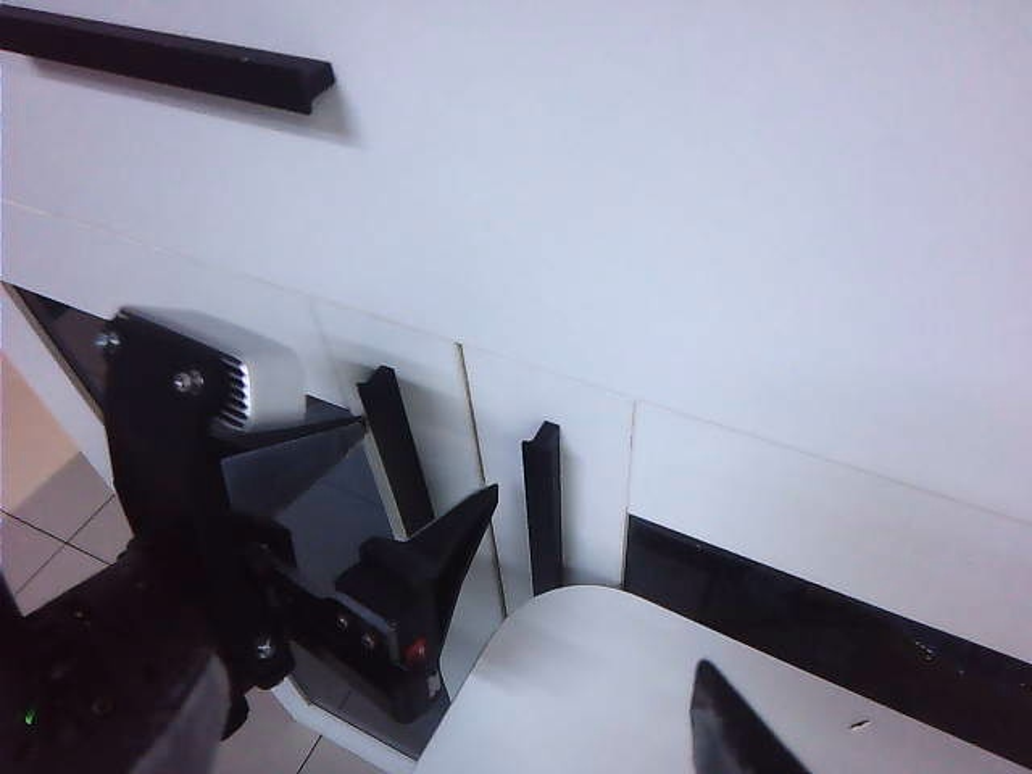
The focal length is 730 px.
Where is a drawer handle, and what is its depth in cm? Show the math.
Pixel: (260, 76)
Edges: (160, 82), (169, 34)
Apparent size = √((169 − 160)² + (82 − 34)²) = 49 px
Real size ≈ 1.4 cm
Distance from the camera = focal length × real size ÷ apparent size = 730 × 1.4 ÷ 49 = 20.9 cm
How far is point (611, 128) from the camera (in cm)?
18.4
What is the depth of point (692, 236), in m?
0.195
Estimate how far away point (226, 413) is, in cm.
19.5
